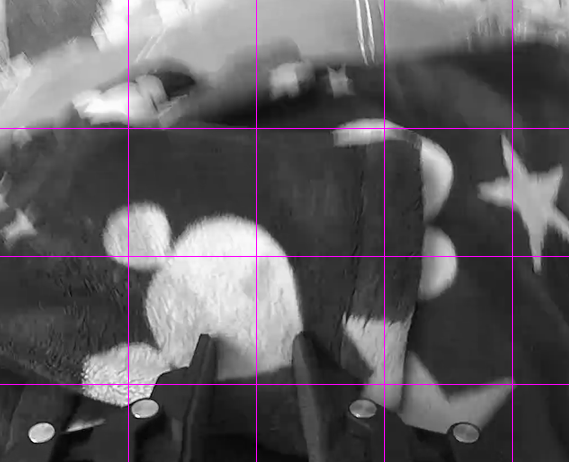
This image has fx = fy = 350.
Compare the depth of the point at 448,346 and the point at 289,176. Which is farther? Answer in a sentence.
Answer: The point at 289,176 sits farther back.
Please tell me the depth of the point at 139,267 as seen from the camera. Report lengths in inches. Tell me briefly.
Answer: Maybe 4.5 in.
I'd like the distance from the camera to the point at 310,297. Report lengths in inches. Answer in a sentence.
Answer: I'd say 4.2 in.
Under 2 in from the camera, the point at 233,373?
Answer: No.
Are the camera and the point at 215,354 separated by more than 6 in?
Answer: No.
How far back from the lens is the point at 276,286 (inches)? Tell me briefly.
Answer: Approximately 4.3 in.
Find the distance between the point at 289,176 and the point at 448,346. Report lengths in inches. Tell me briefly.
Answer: Somewhere around 3.2 in.
